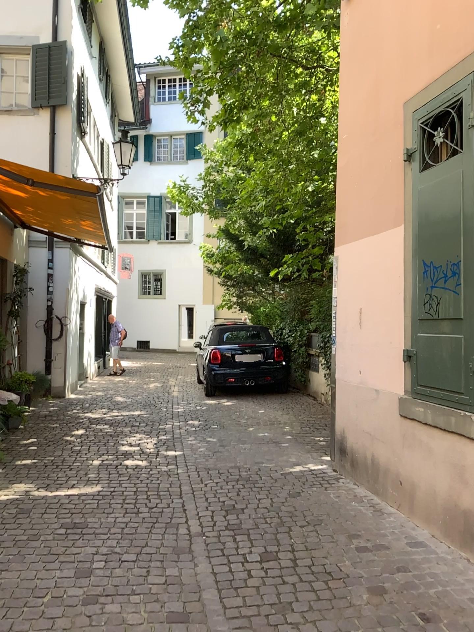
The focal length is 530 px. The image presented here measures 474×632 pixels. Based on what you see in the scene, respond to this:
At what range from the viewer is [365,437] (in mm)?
4551

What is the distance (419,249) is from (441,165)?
0.57 meters

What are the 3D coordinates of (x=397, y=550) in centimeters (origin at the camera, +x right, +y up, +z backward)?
(99, -147, -328)

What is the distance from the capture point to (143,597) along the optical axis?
2.74 m

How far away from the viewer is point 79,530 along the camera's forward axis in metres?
3.53

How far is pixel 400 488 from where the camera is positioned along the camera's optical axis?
12.9 feet

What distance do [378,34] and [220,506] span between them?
4128mm

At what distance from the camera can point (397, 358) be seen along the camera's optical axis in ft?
13.3

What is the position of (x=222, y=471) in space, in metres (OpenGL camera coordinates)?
(-0.15, -1.48, -4.96)

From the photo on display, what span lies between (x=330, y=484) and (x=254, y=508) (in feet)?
2.93

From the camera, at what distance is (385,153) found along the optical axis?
14.1 feet

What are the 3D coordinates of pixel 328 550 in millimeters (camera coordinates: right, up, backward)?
(567, -1483, -3309)

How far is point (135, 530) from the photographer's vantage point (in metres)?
3.58

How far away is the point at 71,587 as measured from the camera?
2.80 metres

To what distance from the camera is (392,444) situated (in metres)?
4.09

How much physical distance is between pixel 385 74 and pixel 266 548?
3729 millimetres

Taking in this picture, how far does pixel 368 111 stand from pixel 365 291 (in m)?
1.57

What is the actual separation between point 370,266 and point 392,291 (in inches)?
17.9
